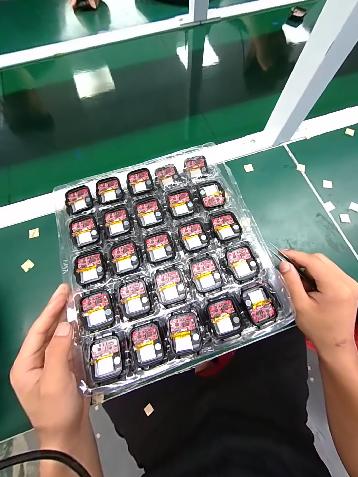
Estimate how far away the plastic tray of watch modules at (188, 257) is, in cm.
25.7
